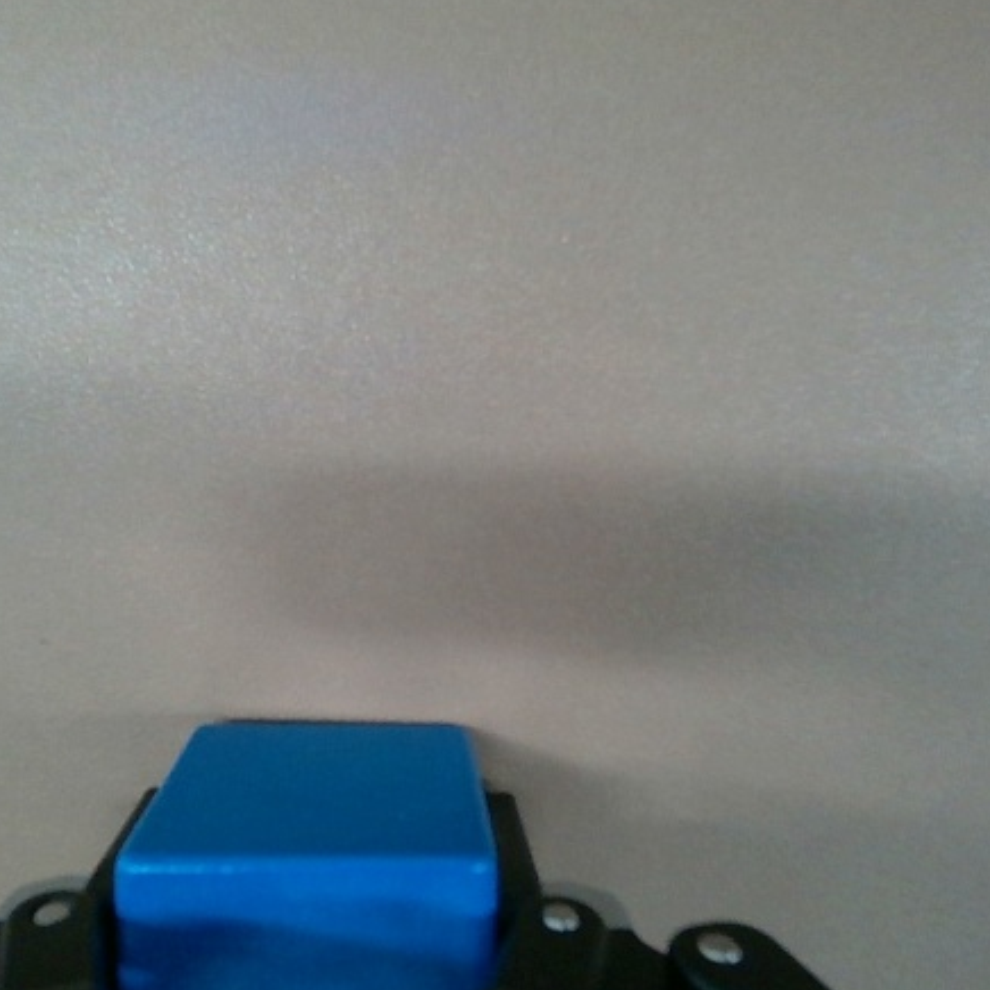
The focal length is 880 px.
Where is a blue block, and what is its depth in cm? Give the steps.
Position in the image: (309, 879)
Opposite edges: (116, 892), (496, 892)
Apparent size = 496 − 116 = 380 px
True size ≈ 4.8 cm
Distance = focal length × true size / apparent size = 880 × 4.8 / 380 = 11.1 cm
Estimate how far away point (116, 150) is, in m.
0.146
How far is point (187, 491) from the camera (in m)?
0.153
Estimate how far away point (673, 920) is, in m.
0.155
